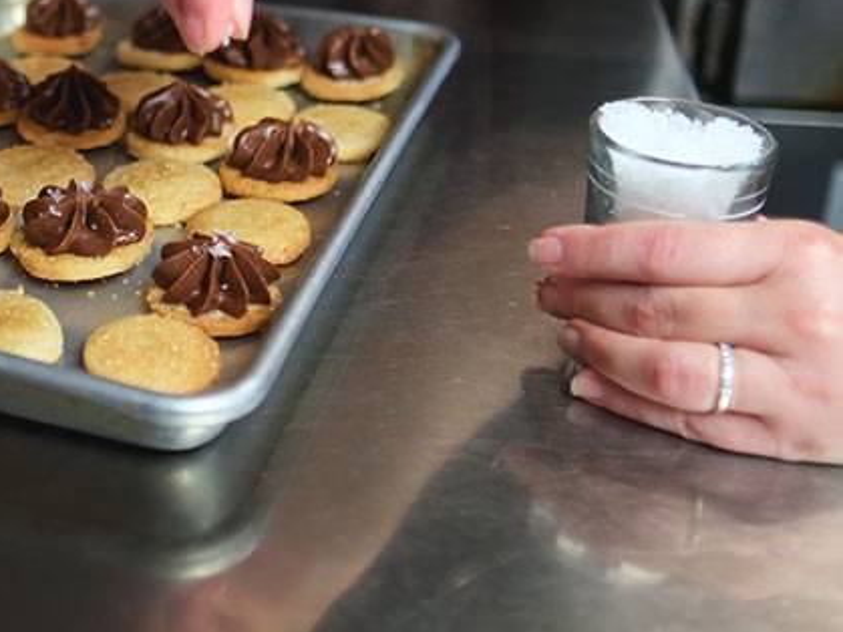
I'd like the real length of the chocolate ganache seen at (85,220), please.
4.1 centimetres end to end.
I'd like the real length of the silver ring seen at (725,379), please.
2.0 centimetres end to end.
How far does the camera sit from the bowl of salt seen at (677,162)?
About 69.1 centimetres from the camera.
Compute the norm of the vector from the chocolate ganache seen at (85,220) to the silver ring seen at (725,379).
About 22.8 centimetres apart.
